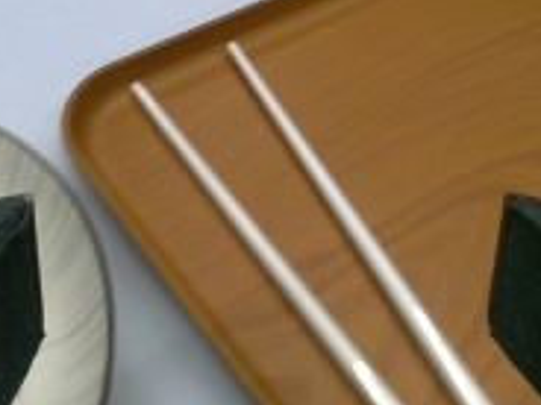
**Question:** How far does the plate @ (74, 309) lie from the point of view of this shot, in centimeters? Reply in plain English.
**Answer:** Close to 16.5 cm.

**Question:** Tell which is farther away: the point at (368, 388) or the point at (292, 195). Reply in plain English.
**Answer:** The point at (292, 195) is the more distant one.

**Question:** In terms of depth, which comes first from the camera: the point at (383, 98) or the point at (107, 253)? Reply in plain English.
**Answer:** That's the point at (107, 253).

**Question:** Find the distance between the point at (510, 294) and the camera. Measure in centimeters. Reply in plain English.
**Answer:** 10.0 cm.

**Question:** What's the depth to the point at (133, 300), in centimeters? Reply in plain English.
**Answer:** The point at (133, 300) sits about 18.9 cm away.

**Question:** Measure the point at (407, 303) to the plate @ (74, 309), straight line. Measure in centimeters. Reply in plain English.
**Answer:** Roughly 9.6 cm.

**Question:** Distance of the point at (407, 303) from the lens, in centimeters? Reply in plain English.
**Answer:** I'd estimate 19.4 cm.

